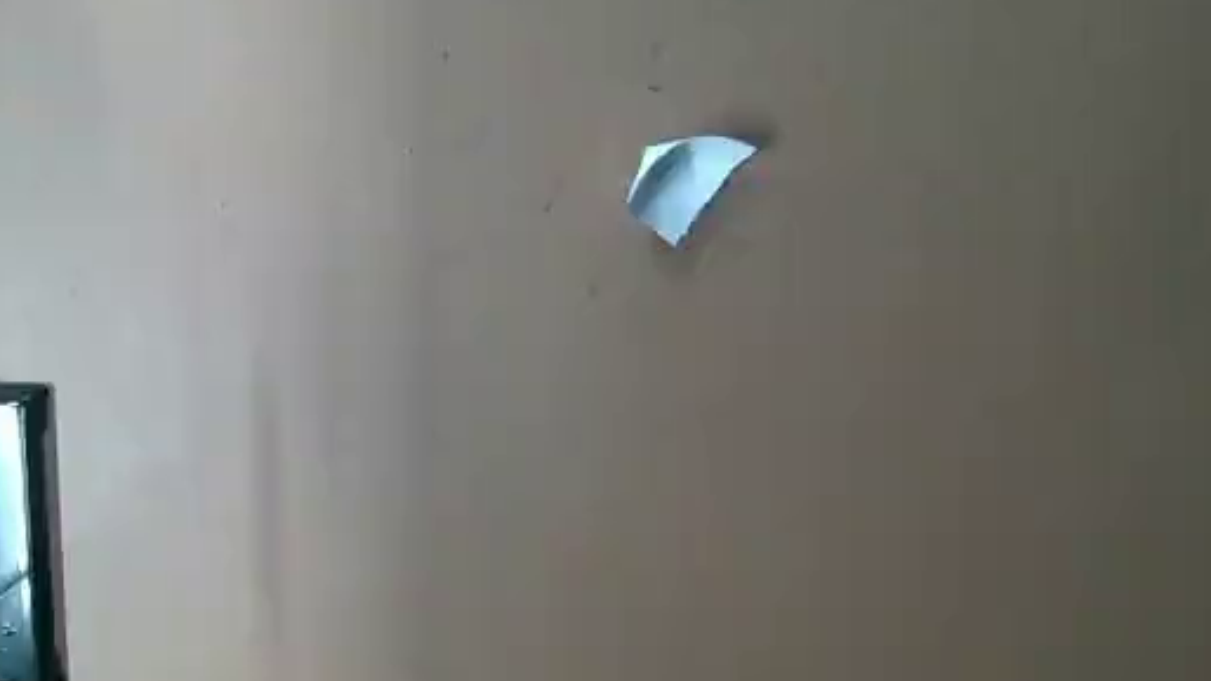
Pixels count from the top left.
Q: Range to the paper at (682, 173)?
A: The camera is 0.519 meters from the paper at (682, 173).
Q: I'm curious how wide the paper at (682, 173) is.
A: It's about 0.060 meters across.
